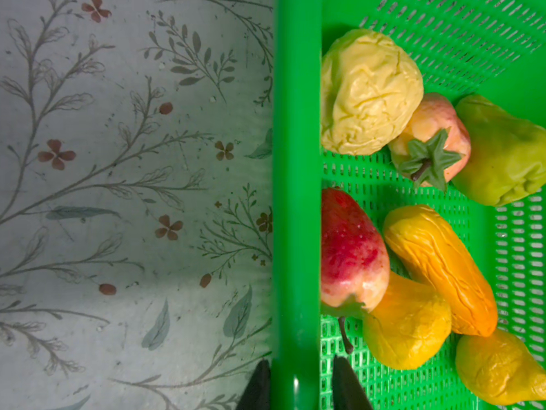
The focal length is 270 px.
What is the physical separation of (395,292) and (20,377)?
197mm

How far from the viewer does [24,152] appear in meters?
0.150

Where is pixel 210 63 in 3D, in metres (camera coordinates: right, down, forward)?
(-0.037, -0.081, 0.178)

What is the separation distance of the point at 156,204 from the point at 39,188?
52 mm

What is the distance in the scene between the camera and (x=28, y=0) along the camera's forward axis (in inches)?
6.06

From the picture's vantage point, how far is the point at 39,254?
0.149m

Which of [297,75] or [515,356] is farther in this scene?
[515,356]

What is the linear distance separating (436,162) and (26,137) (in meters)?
0.224

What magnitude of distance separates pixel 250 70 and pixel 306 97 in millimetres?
106

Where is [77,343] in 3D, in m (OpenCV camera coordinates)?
(-0.100, 0.067, 0.151)

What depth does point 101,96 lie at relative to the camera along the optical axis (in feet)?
0.527

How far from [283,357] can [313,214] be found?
0.143 ft

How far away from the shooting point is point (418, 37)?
16.4 centimetres

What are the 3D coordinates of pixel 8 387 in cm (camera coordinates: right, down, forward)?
(-12.5, 8.2, 14.2)

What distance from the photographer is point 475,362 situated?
0.589 feet

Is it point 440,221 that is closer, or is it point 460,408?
point 440,221

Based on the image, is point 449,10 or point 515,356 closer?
point 449,10

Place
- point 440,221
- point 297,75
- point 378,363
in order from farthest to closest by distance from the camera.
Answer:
1. point 378,363
2. point 440,221
3. point 297,75

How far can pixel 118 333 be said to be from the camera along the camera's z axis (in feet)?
0.512

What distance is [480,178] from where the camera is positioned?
0.176 m

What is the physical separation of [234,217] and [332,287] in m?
0.076

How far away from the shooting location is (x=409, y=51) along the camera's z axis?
174 millimetres

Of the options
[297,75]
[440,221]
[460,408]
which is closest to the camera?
[297,75]
